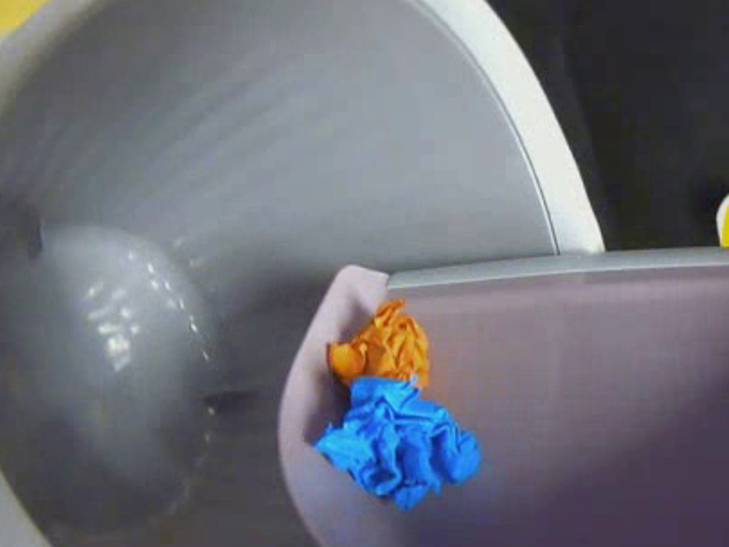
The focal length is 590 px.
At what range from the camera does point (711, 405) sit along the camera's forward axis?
14.0cm

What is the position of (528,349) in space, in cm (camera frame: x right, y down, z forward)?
(5.4, 2.9, 18.3)

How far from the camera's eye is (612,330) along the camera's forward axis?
17.1 cm

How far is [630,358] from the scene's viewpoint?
0.533 ft

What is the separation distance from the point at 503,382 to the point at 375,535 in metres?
0.069

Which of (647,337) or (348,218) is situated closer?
(647,337)

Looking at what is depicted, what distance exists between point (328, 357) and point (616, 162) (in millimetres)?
327

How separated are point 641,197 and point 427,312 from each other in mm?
286

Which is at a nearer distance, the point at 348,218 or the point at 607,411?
the point at 607,411

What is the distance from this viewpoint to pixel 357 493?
0.535 feet

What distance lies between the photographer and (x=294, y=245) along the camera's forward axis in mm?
268

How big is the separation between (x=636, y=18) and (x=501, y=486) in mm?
374

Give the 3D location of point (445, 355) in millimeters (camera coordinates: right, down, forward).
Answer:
(28, 32, 198)

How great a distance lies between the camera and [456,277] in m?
0.211

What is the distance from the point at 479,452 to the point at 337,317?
0.236ft

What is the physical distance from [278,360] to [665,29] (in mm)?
346

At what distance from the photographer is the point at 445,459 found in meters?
0.166

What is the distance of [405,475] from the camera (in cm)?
16.7

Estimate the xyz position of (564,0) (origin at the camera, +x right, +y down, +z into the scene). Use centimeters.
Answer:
(11.8, -24.3, 38.6)

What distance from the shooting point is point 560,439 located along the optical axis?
158mm
